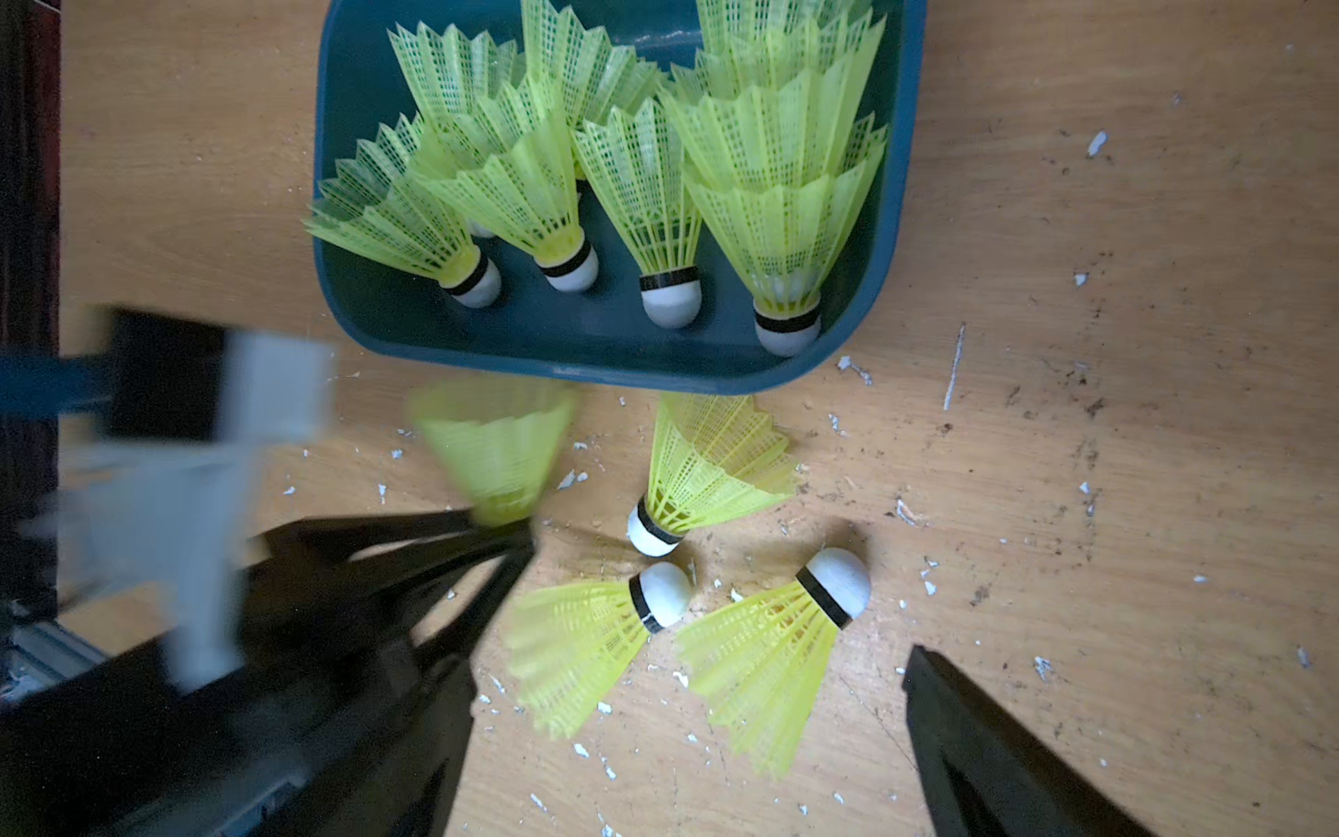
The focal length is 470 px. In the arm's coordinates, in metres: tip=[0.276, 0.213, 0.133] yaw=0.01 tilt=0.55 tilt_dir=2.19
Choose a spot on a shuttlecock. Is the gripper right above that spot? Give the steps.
Shuttlecock: at (579, 632)
Where the gripper would land: (767, 531)
Gap right in the image ~ -0.078 m
Gap up in the image ~ -0.041 m
Image right, in the arm's axes = (cos(yaw), sin(yaw)) = (cos(0.01), sin(0.01)) = (1.000, 0.010)
Image up, in the arm's axes = (-sin(yaw), cos(yaw)) = (-0.010, 1.000)
Move = gap right * image right + gap up * image up = -0.078 * (1.000, 0.010) + (-0.041) * (-0.010, 1.000) = (-0.078, -0.042) m
Target = tip + move = (0.276, 0.213) + (-0.078, -0.042) = (0.198, 0.171) m
Distance to move = sqrt((-0.078)**2 + (-0.042)**2) = 0.089 m
Lined up (within 0.02 m)? 0.089 >= 0.02, so no
